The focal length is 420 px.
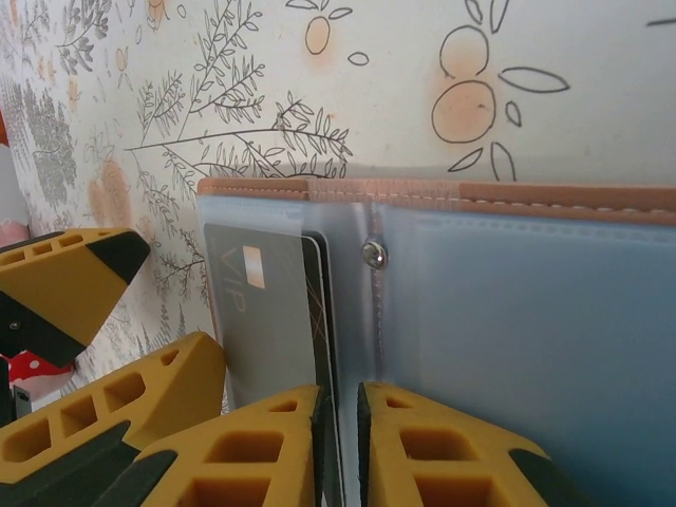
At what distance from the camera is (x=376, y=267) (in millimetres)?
88

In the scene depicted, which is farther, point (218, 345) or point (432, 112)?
point (218, 345)

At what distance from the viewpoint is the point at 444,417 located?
0.07 metres

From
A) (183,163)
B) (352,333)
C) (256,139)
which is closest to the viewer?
(352,333)

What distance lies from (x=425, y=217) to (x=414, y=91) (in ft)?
0.08

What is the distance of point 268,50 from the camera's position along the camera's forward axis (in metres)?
0.11

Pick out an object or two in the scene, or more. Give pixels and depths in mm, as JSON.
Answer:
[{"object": "dark credit card", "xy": [319, 318], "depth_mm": 98}]

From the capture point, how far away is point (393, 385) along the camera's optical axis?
0.09m

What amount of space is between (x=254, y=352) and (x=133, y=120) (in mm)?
131

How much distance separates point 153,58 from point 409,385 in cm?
15.4

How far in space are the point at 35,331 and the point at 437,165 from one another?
0.662 ft

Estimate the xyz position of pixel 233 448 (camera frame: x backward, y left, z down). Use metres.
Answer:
(-0.072, 0.018, 0.034)

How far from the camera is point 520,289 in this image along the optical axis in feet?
0.22

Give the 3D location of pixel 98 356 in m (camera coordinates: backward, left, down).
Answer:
(-0.361, 0.210, 0.091)

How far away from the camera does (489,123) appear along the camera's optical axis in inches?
2.83

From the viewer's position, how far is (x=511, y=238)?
66 mm

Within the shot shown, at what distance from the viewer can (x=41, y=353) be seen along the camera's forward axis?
198 millimetres

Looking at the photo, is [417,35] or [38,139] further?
[38,139]
